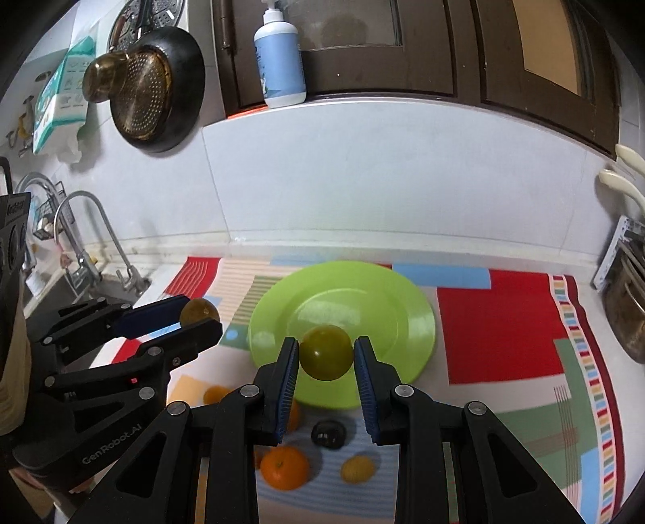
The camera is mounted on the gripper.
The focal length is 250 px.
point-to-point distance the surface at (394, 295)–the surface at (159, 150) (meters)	0.440
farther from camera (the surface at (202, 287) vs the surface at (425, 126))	surface at (202, 287)
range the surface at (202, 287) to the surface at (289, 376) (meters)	0.352
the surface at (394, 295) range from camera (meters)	0.315
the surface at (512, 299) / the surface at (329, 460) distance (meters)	0.320
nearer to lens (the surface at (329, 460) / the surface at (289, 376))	surface at (289, 376)
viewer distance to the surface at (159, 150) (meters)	0.309
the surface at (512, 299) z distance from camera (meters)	0.288
